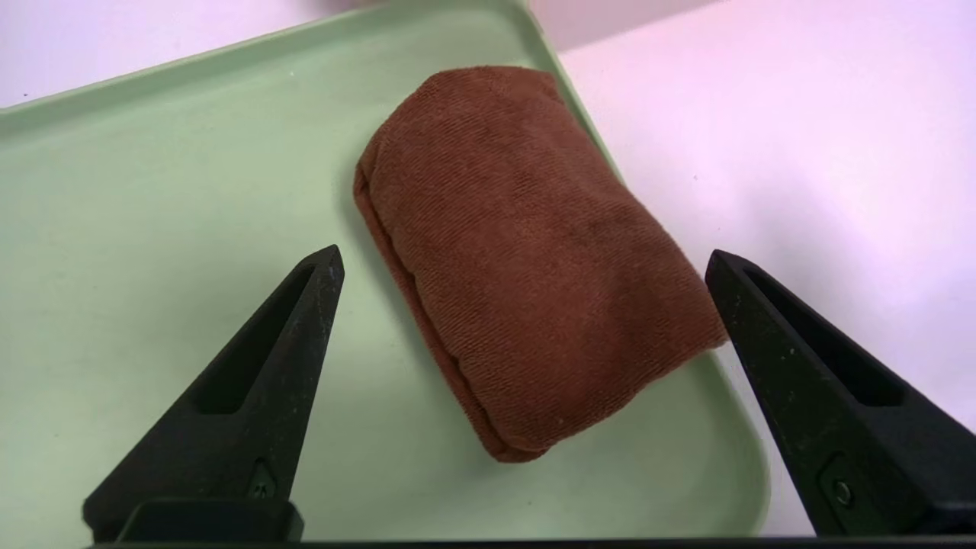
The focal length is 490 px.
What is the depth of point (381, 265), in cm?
20.4
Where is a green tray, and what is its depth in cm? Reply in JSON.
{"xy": [178, 166], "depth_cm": 21.0}
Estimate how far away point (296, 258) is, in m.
0.20
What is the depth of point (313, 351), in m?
0.10
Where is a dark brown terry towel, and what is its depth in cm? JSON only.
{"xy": [553, 290], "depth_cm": 14.1}
